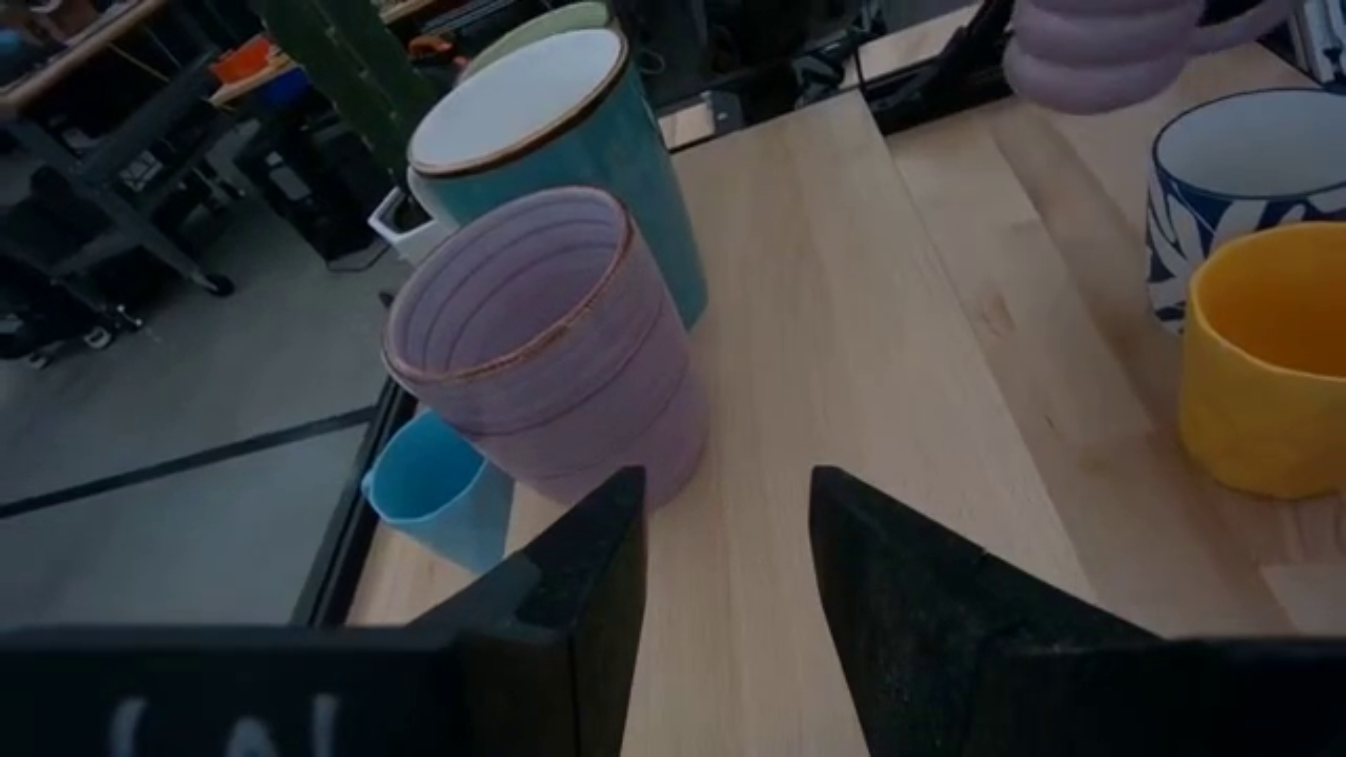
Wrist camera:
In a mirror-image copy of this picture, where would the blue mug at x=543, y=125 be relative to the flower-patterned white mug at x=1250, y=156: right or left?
right
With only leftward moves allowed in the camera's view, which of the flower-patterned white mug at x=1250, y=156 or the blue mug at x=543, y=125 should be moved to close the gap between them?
the flower-patterned white mug
